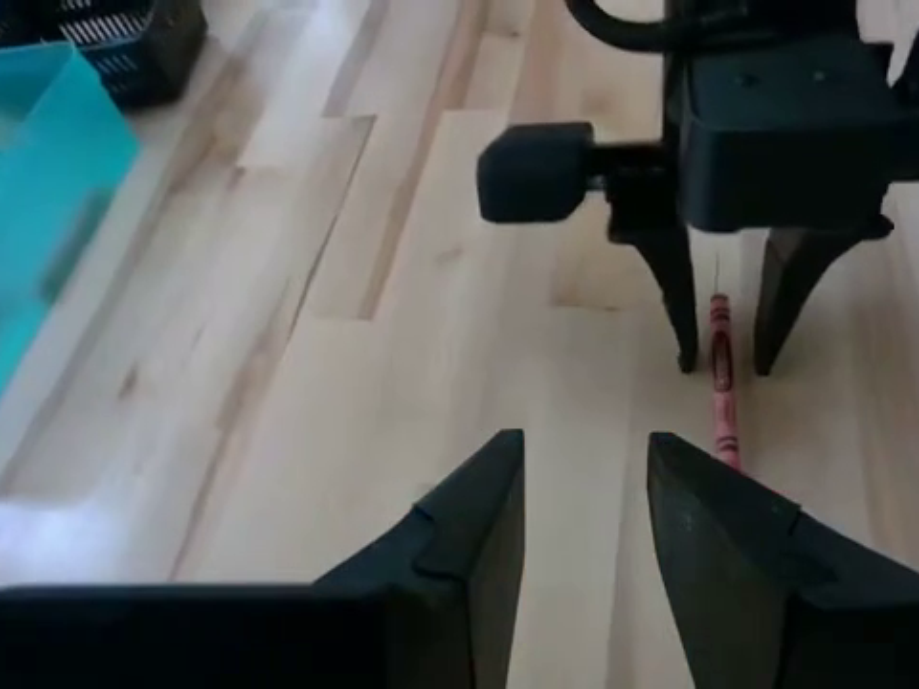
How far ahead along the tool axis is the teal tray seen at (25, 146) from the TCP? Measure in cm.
about 26.0 cm

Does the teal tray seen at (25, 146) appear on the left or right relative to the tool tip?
left

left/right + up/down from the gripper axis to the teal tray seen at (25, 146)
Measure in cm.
left 29.1 cm, up 4.6 cm

